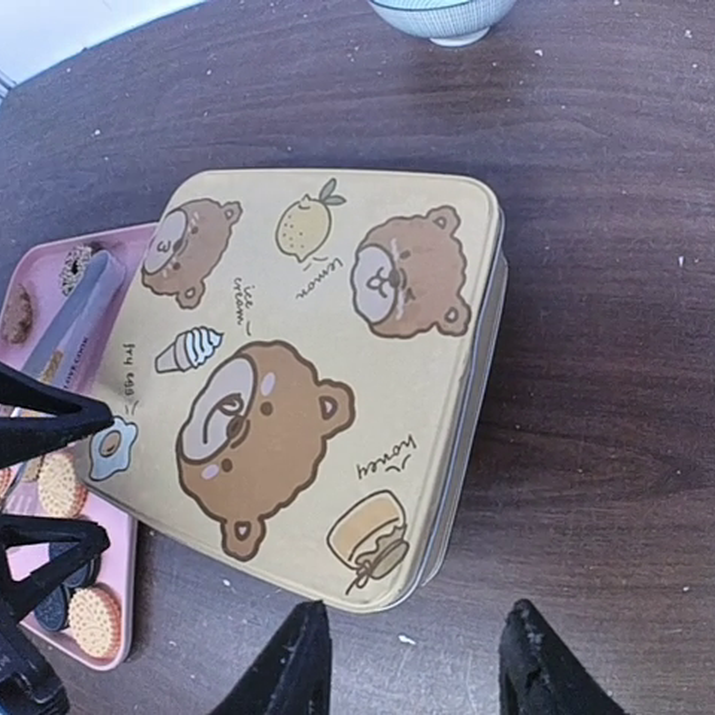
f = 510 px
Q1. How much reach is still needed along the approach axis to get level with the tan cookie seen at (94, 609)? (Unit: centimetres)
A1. 10 centimetres

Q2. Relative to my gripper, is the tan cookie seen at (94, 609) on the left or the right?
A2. left

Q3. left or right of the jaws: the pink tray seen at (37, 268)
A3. left

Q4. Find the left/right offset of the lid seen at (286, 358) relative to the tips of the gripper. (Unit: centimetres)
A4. left: 5 centimetres

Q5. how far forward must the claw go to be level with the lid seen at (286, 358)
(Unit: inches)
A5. 5 inches

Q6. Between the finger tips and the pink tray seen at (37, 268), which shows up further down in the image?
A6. the finger tips

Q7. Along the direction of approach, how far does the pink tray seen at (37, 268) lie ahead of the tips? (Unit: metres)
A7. 0.30 metres

